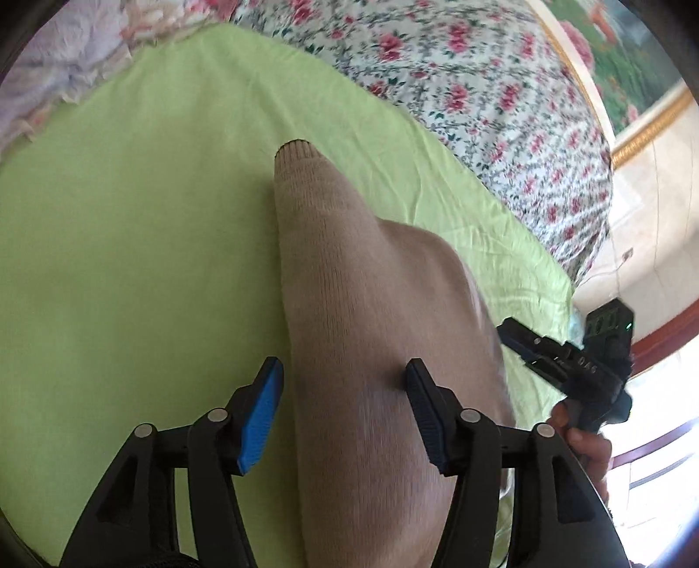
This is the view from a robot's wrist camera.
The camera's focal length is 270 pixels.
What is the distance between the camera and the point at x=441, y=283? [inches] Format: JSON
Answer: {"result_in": 8.3}
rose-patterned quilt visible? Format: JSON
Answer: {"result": true}
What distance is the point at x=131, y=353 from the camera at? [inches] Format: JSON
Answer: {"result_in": 4.3}
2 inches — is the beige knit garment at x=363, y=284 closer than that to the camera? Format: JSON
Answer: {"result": false}
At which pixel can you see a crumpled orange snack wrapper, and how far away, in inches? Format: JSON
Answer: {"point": null, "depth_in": null}
